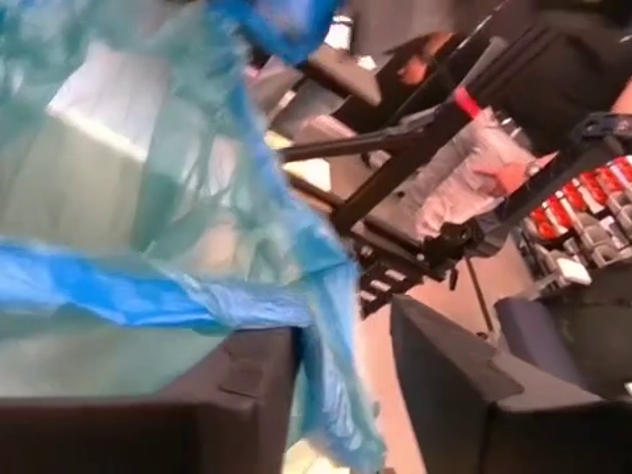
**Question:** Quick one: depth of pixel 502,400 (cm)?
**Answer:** Its depth is about 5.9 cm.

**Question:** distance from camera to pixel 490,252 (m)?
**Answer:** 0.803 m or so.

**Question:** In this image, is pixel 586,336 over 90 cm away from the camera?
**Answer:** yes

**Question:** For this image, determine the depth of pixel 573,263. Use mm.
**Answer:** Approximately 1948 mm.

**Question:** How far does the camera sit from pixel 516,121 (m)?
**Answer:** Roughly 1.626 m.

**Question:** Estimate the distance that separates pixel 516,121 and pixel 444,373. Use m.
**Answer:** My estimate is 1.779 m.

